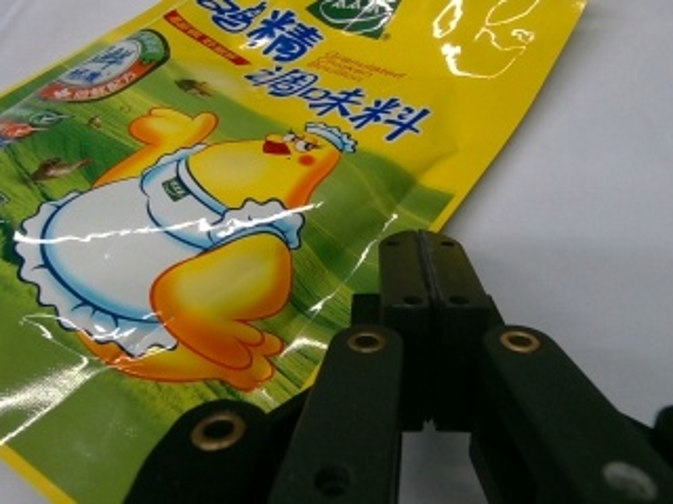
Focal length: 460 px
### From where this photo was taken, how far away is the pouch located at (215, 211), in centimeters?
14.0 centimeters

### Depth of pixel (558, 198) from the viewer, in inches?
5.9 inches

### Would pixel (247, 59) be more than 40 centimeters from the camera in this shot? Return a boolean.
False

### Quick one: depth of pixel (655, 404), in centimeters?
11.5 centimeters

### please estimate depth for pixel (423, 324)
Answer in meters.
0.079 meters

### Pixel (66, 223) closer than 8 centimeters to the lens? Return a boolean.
False

